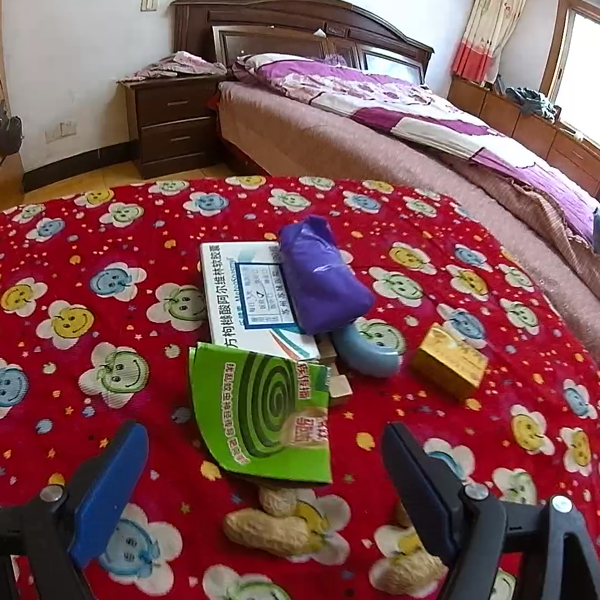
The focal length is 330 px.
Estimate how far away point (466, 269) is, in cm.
24.4
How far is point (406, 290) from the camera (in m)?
0.218
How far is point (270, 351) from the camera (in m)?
0.154
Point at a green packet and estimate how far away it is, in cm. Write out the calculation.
Pixel: (260, 410)
Endpoints: (253, 475), (267, 355)
Size in the image = sqrt((267 - 253)^2 + (475 - 355)^2) = 121 px
Physical size: about 4.9 cm
Distance from the camera = focal length * physical size / size in the image = 330 * 4.9 / 121 = 13.4 cm
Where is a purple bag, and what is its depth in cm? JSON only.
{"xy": [326, 295], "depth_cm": 15.9}
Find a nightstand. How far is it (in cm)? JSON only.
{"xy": [170, 117], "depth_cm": 127.4}
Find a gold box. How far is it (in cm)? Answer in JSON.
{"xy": [450, 363], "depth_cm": 15.9}
